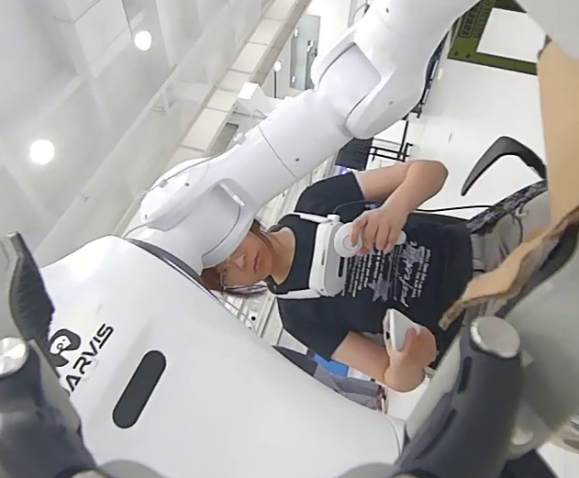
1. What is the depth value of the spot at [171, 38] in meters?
roughly 5.16 m
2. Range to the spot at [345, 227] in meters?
roughly 0.81 m
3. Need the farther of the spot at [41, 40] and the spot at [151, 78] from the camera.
the spot at [151, 78]
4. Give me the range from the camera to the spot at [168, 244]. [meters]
roughly 0.54 m
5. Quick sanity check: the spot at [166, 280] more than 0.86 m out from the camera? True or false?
false
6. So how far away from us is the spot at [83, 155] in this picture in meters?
roughly 4.66 m
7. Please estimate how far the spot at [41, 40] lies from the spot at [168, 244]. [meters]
roughly 4.49 m
